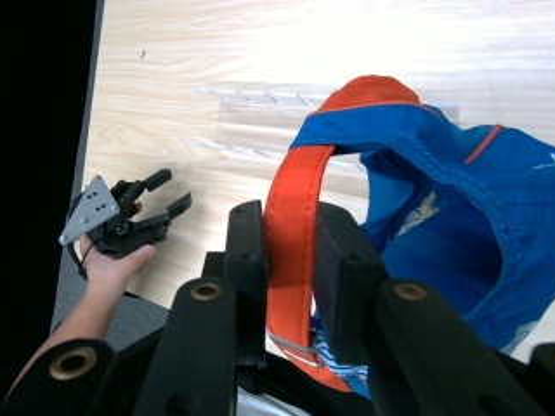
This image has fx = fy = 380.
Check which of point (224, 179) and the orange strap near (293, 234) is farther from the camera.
point (224, 179)

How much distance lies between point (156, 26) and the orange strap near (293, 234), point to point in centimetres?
57.1 cm

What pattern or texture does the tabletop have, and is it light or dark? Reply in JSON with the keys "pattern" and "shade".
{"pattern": "wood grain", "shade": "light"}

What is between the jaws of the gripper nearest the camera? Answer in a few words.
an orange fabric strap

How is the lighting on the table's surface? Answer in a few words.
bright, with some glare toward the top

